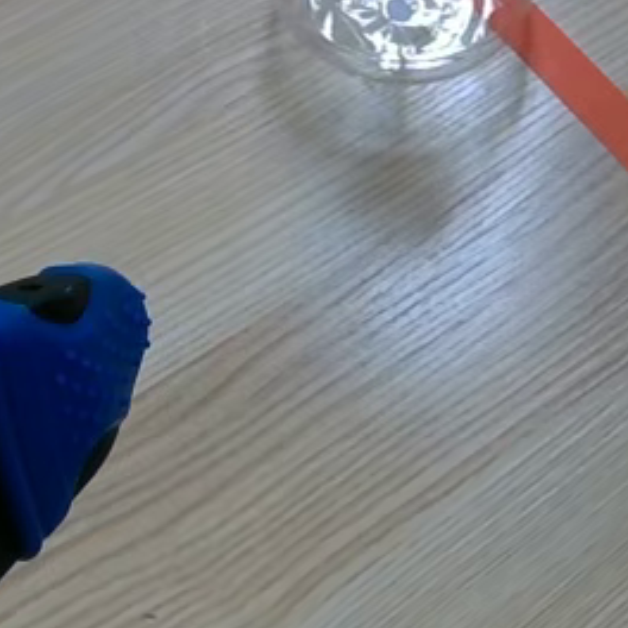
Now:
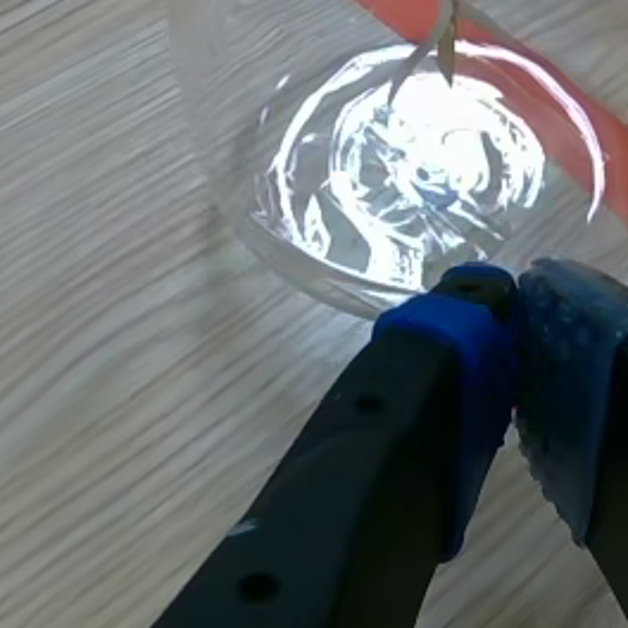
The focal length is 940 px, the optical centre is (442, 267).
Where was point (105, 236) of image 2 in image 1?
[215, 22]
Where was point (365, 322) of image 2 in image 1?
[351, 78]
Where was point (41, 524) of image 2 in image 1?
[180, 159]
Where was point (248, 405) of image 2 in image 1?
[286, 115]
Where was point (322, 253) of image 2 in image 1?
[334, 40]
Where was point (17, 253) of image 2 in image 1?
[167, 27]
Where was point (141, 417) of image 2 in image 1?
[231, 115]
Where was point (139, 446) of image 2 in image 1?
[229, 128]
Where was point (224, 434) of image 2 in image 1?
[273, 127]
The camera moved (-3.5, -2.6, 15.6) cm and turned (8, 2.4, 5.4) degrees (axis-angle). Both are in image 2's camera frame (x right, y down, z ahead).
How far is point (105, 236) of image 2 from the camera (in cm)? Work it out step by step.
Same point in image 1: (215, 22)
Lens distortion: small
Without the rotation = (215, 22) rotated by (-8, -2.4, -5.4) degrees = (163, 180)
Parallax in x = 163 - 105 = 58 px
Pixels from centre = 163 - 442 = -279 px
Depth = (focal length * move right - pixels from centre * move ahead) / parallax = (940 * (-3.5) - (-279) * 15.6) / 58 = (-3290 - (-4352.4)) / 58 = 1062.4 / 58 = 18.3 cm
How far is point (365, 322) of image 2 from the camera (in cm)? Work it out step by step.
Same point in image 1: (351, 78)
Lens distortion: small
Without the rotation = (351, 78) rotated by (-8, -2.4, -5.4) degrees = (302, 222)
Parallax in y = 222 - 322 = -100 px
Pixels from centre = 222 - 267 = -45 px
Depth = (focal length * move down - pixels from centre * move ahead) / parallax = (940 * (-2.6) - (-45) * 15.6) / (-100) = (-2444 - (-702)) / (-100) = -1742 / (-100) = 17.4 cm
